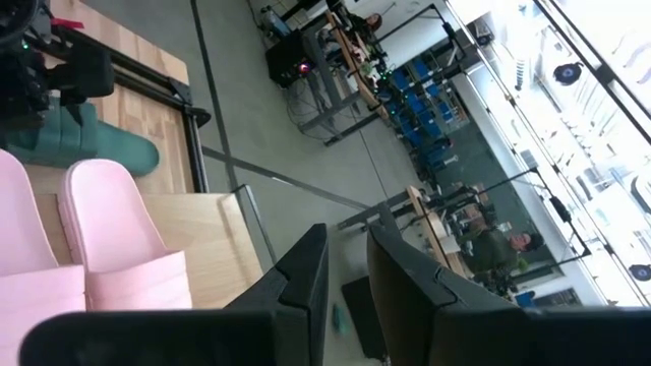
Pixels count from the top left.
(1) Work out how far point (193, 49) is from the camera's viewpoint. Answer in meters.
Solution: 2.76
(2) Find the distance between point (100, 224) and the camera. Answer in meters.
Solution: 0.34
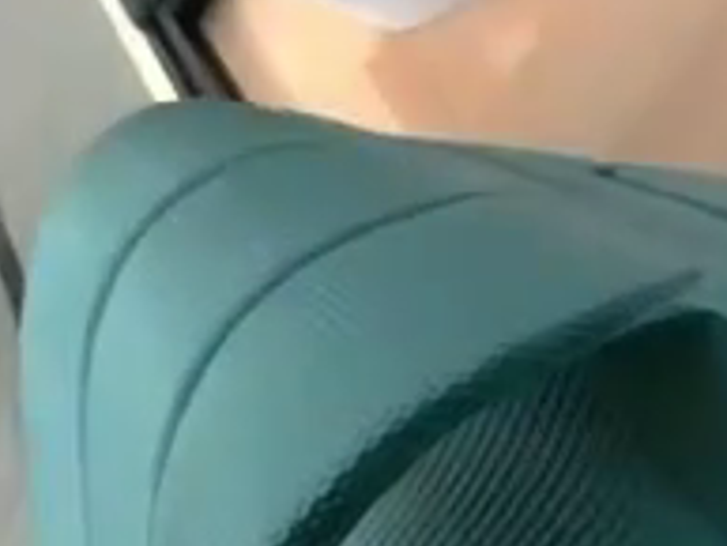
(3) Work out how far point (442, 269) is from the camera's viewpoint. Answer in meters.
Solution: 0.10
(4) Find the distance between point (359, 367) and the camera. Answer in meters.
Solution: 0.09
